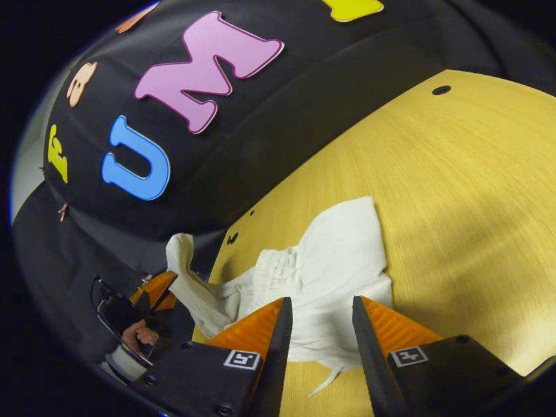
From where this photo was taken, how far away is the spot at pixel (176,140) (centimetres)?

53.0

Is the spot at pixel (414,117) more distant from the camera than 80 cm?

no

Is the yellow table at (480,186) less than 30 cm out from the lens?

yes

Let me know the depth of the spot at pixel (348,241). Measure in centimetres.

24.9

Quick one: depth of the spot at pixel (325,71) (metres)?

0.418

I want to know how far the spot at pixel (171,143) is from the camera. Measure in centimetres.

53.4

